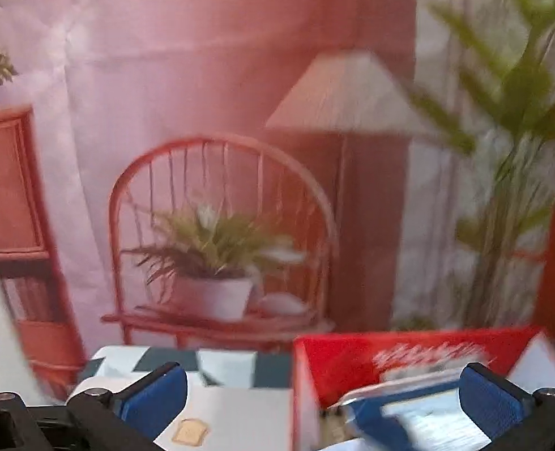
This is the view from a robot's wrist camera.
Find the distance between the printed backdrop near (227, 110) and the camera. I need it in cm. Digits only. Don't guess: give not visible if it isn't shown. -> 65.3
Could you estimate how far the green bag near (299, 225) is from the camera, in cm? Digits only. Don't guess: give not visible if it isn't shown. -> not visible
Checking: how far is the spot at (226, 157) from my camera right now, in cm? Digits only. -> 68.0
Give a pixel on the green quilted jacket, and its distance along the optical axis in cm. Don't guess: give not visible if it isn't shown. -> not visible
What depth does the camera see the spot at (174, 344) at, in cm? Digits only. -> 81.3
